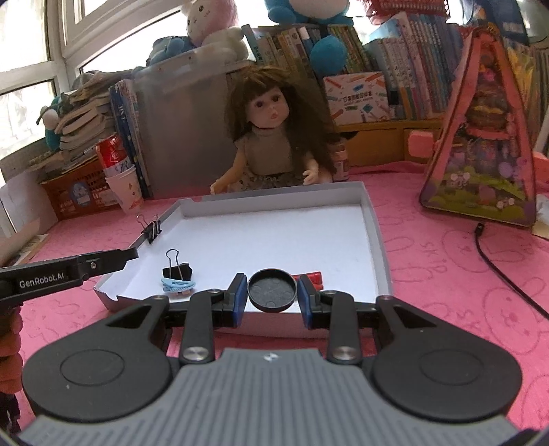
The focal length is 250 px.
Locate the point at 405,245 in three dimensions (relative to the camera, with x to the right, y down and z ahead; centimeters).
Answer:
(15.2, 3.0, 26.2)

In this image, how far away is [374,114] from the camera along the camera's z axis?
429mm

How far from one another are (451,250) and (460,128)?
14.8 cm

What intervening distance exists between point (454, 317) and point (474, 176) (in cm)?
19.3

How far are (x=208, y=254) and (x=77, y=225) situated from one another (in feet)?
1.614

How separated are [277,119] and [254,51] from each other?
20.4cm

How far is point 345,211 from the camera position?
34.3cm

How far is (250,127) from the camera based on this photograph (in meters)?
0.411

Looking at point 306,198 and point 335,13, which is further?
point 335,13

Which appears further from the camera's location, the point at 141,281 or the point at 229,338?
the point at 141,281

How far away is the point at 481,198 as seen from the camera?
0.249m

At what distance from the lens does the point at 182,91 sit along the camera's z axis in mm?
471

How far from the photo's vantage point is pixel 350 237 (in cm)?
29.3

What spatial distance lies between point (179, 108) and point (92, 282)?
38.3 cm

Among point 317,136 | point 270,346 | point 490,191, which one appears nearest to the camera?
point 270,346

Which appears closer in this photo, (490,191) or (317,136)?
(490,191)

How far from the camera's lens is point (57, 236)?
509 millimetres

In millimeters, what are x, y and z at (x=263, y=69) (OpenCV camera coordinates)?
(-12, -228, 345)

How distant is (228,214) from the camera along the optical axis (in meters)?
0.403

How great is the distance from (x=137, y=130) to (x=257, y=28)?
348 mm

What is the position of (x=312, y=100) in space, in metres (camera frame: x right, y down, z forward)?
(0.066, -0.192, 0.381)

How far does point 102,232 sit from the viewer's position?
0.460 m

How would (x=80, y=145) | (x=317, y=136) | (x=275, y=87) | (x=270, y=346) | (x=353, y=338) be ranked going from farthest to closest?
(x=80, y=145)
(x=317, y=136)
(x=275, y=87)
(x=270, y=346)
(x=353, y=338)
